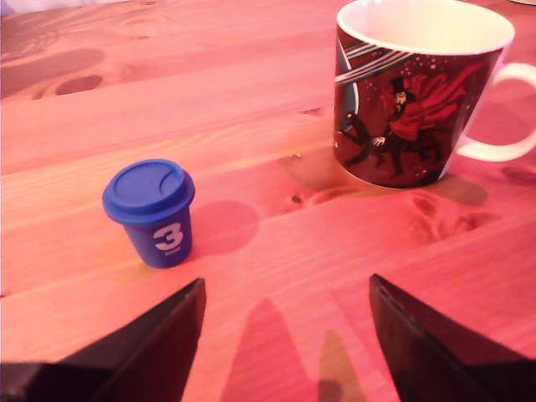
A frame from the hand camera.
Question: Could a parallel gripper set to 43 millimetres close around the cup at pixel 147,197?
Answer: Yes

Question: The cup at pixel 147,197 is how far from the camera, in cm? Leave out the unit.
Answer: 14.7

